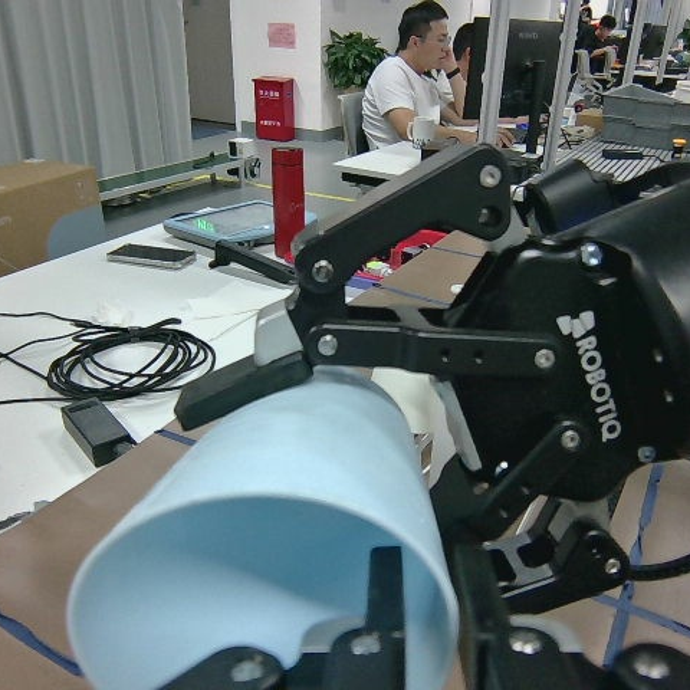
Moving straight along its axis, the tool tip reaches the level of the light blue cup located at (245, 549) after 32 mm.
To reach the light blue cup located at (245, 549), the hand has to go left.
